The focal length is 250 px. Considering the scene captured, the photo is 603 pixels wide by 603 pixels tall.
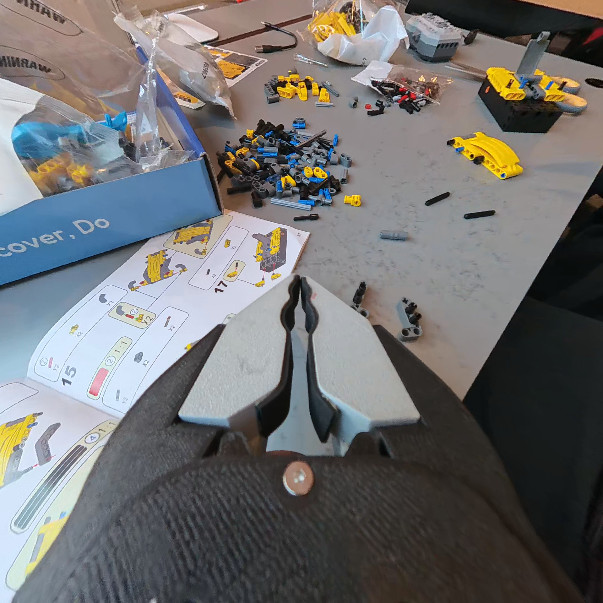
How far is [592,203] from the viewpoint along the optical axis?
0.939 meters

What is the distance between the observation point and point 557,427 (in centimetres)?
23.4

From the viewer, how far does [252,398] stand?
69 millimetres

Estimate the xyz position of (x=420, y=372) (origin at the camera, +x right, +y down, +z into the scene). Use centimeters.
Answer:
(3.6, 2.1, 7.7)

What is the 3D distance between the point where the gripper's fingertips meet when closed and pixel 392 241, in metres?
0.118

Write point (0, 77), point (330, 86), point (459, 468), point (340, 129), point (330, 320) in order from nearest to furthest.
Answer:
point (459, 468), point (330, 320), point (0, 77), point (340, 129), point (330, 86)

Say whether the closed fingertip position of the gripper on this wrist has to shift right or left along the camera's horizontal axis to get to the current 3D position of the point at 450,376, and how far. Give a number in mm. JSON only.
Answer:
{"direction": "right", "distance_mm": 100}

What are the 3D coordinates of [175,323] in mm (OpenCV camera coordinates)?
(-86, 15, 173)

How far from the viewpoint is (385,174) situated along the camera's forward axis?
0.900 ft

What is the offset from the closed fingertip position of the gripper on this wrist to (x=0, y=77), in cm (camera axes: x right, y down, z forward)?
(-20.7, -13.9, 2.2)

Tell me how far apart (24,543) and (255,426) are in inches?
4.87

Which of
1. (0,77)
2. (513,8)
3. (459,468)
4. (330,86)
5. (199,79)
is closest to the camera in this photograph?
(459,468)

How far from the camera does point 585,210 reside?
0.911 meters

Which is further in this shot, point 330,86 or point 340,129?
point 330,86

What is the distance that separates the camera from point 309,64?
16.20 inches

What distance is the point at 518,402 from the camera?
0.249m

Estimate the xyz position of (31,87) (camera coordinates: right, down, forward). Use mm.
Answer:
(-202, -160, 190)

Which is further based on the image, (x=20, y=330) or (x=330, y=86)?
(x=330, y=86)

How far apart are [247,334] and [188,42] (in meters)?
0.374

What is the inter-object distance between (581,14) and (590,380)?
1.998 feet

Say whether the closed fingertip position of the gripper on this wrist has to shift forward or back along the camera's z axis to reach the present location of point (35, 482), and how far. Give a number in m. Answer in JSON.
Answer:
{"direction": "back", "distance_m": 0.039}

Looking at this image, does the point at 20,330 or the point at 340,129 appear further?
the point at 340,129

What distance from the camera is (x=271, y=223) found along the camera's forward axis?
23.2 cm

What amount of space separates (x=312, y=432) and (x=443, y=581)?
11.8cm

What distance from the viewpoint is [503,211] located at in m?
0.250

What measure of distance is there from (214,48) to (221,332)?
0.572m

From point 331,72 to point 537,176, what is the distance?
330 millimetres
